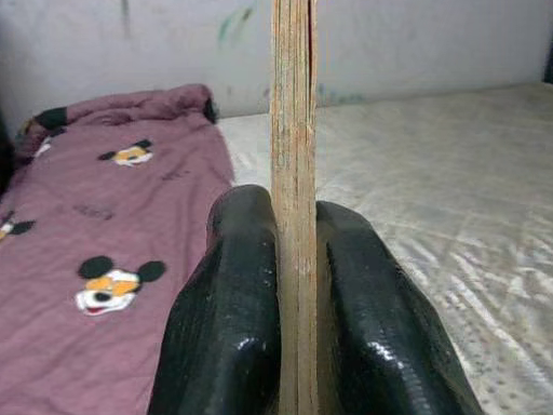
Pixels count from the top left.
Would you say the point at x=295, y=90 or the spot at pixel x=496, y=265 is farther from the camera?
the spot at pixel x=496, y=265
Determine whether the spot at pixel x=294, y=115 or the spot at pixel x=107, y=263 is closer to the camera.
the spot at pixel x=294, y=115
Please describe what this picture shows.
Two black gripper fingers hold an upright, tan, layered object above a pale patterned surface, with a purple cloth bearing cartoon mouse faces to the left and a marked, light-coloured wall behind.
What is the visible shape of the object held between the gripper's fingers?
It appears as a long, narrow, upright strip with straight sides.
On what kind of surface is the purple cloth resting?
A pale, patterned, bed-like surface.
